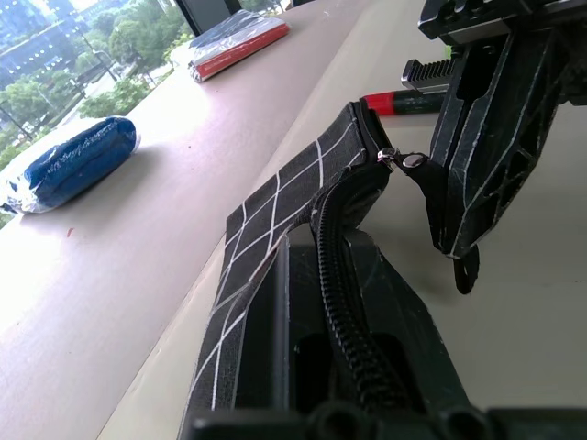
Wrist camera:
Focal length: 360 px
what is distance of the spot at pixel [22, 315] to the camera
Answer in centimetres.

The depth is 29.4 cm.

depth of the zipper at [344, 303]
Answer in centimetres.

Roughly 6.4 cm.

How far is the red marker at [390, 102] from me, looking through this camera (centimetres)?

I'd estimate 26.5 cm.

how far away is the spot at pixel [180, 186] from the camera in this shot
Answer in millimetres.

340 mm, roughly.

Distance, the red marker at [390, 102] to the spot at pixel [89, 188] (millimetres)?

roughly 360 mm

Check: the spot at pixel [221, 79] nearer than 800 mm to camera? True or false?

True.

